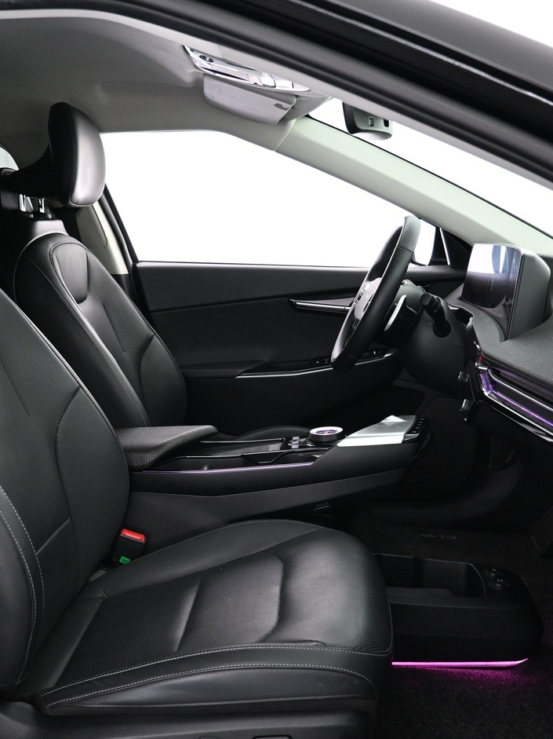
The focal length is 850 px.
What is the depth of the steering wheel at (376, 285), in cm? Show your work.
Opposite edges: (413, 215), (341, 373)
Physical size ≈ 37.7 cm
Apparent size = sqrt((413 - 341)^2 + (373 - 215)^2) = 174 px
Distance = focal length * physical size / apparent size = 850 * 37.7 / 174 = 184.2 cm
